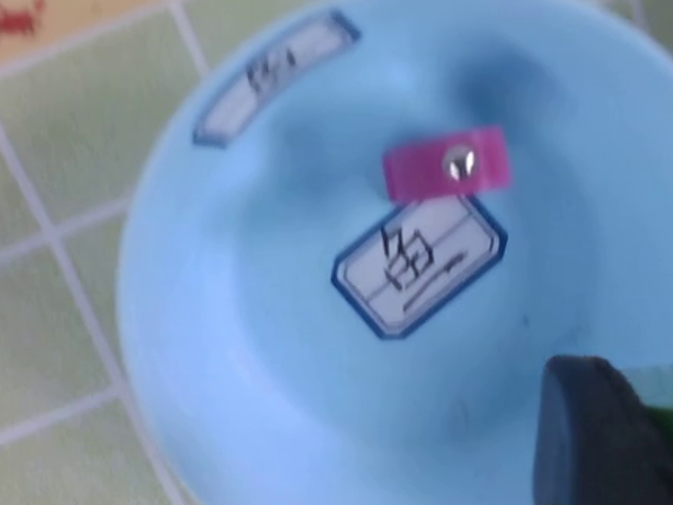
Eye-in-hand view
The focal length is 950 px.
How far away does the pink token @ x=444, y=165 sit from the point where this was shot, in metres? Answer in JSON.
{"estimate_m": 0.179}

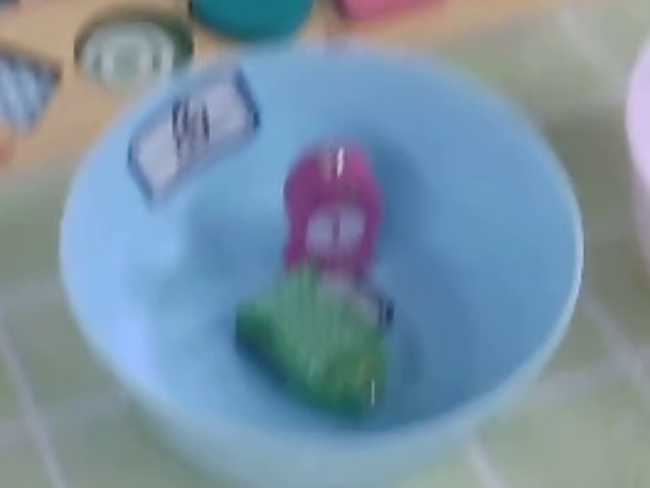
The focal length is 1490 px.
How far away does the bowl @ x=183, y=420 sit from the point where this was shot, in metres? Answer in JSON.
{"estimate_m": 0.312}

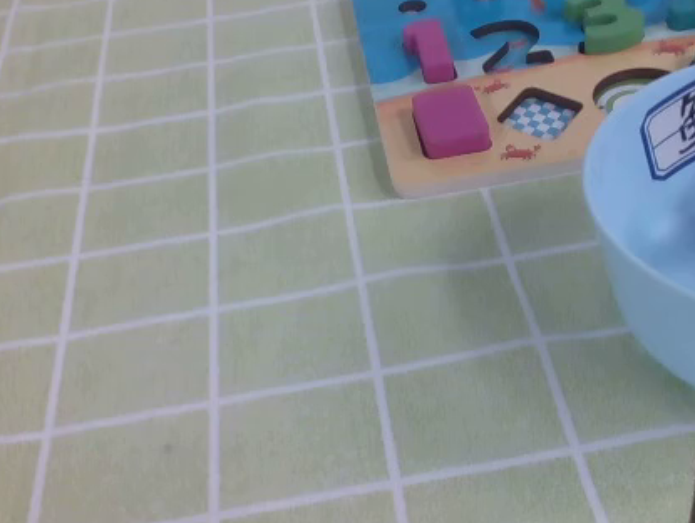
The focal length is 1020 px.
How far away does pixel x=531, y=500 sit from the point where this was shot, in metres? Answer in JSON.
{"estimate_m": 0.252}

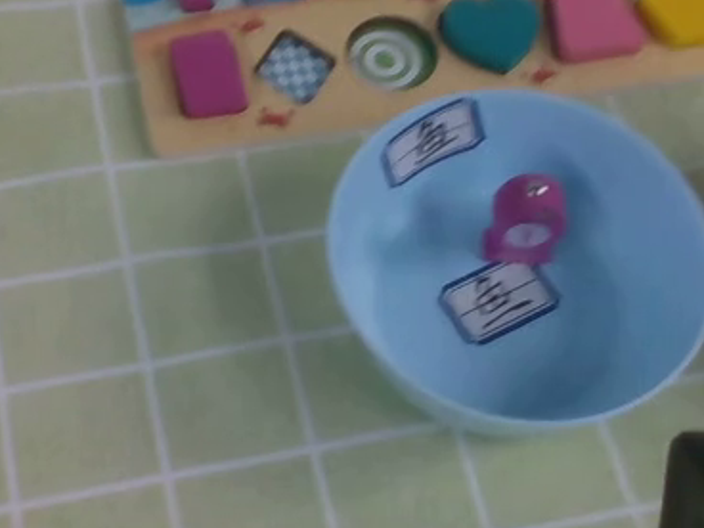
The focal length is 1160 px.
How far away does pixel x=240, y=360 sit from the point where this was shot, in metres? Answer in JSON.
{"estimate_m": 0.385}

